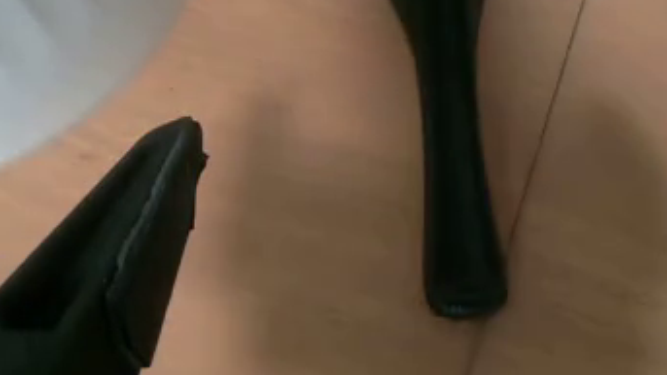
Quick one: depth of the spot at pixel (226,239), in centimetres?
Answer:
Looks like 21 centimetres.
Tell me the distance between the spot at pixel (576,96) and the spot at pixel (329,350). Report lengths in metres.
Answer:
Estimated: 0.12 metres.
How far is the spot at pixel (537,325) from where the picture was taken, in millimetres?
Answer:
196 millimetres from the camera.
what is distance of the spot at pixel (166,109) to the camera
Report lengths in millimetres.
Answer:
About 224 millimetres.
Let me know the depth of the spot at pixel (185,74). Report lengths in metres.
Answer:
I'd say 0.23 metres.
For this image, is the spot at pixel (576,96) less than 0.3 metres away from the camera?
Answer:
Yep.
